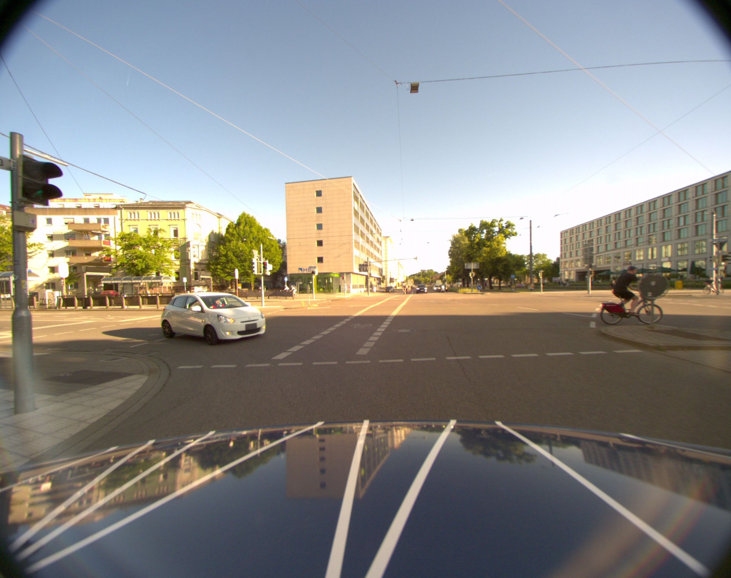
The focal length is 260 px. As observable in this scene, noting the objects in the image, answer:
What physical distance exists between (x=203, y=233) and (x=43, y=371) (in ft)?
172

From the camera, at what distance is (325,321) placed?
464 inches

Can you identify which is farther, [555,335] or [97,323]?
[97,323]

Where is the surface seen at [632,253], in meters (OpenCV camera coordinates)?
(76.72, -11.10, 74.14)

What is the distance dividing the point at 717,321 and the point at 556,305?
6762 millimetres

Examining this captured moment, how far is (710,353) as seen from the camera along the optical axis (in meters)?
5.00

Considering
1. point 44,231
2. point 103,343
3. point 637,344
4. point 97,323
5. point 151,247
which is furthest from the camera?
point 44,231

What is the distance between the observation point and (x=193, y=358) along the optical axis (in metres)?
6.49

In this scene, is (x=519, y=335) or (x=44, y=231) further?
(x=44, y=231)

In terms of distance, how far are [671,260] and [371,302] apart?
84761 millimetres

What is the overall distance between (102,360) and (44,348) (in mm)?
3875

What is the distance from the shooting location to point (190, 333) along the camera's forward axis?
7572 mm

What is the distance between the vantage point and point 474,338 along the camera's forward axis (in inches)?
299

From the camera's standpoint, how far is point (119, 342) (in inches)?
341

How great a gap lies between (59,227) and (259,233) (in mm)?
32865

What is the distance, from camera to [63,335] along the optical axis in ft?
33.3

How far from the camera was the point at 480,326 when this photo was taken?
940cm

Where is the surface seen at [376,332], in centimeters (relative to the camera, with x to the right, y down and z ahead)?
(36, 143, 911)

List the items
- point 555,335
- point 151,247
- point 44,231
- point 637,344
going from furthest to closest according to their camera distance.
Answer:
point 44,231 → point 151,247 → point 555,335 → point 637,344

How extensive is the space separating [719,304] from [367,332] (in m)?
20.5

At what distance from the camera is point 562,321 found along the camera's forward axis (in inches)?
388

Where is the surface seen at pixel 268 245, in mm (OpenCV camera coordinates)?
(-19821, -9434, 51964)

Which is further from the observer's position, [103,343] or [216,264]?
[216,264]
